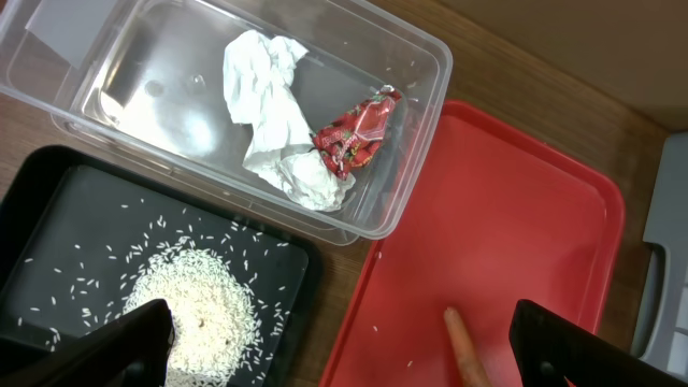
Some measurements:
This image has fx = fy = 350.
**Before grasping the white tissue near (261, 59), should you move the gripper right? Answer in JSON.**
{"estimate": false}

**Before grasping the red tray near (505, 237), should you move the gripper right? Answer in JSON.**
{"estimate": true}

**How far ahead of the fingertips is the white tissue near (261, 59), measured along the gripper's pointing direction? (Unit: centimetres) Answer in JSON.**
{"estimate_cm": 28.6}

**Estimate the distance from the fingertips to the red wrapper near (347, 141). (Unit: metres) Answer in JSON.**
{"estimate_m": 0.273}

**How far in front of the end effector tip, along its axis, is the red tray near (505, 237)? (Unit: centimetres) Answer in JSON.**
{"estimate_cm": 28.0}

